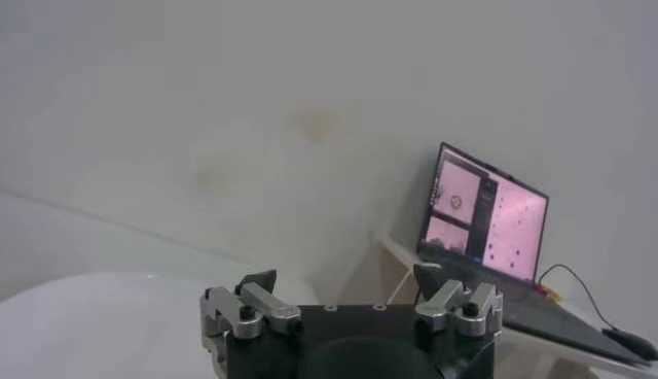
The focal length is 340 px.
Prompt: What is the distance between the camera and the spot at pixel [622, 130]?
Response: Looks like 95.6 centimetres.

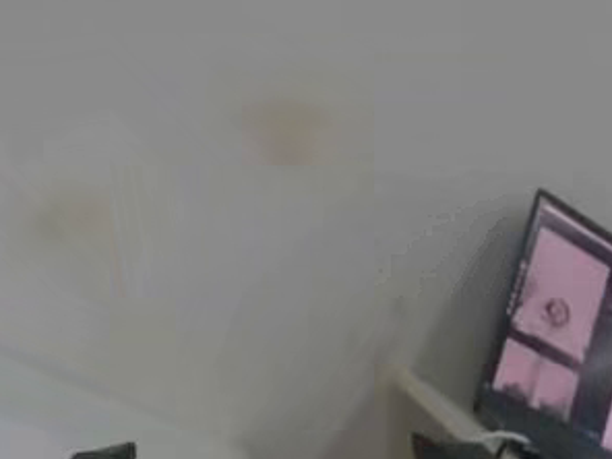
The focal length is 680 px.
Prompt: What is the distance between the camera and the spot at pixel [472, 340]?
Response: Looks like 82.8 centimetres.

